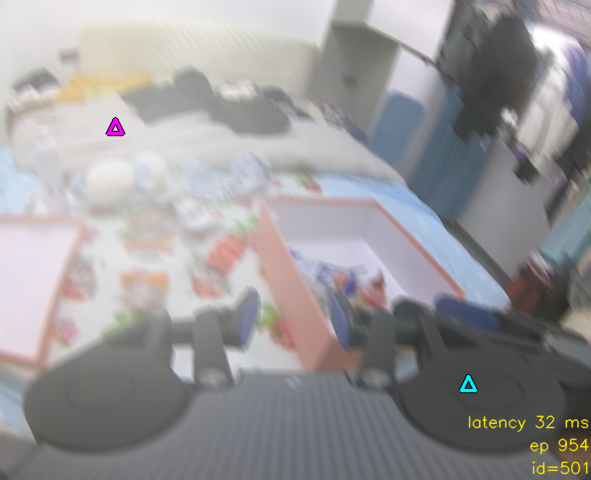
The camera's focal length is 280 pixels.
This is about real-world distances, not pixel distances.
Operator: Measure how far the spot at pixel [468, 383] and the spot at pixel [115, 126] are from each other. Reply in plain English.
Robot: Around 109.2 centimetres, point to point.
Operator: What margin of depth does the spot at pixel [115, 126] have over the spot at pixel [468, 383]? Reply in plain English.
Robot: Roughly 73.7 centimetres.
